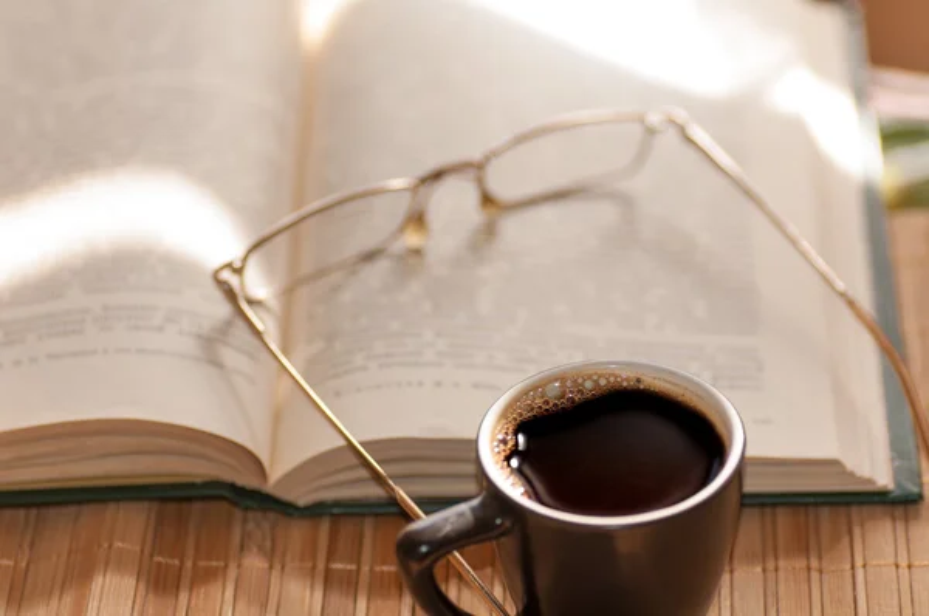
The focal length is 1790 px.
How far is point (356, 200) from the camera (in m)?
0.587
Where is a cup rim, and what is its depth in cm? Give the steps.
Pixel: (613, 367)
Edge pixels: (477, 444), (743, 438)
Size in pixels = sqrt((743 - 477)^2 + (444 - 438)^2) = 266 px
Physical size: about 6.5 cm
Distance = focal length * physical size / size in pixels = 1790 * 6.5 / 266 = 43.7 cm
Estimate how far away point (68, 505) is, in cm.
52.6
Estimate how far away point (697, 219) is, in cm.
58.6
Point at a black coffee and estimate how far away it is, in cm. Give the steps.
Pixel: (617, 454)
Edge pixels: (507, 460), (723, 448)
Size in pixels = sqrt((723 - 507)^2 + (460 - 448)^2) = 216 px
Physical size: about 5.5 cm
Distance = focal length * physical size / size in pixels = 1790 * 5.5 / 216 = 45.6 cm
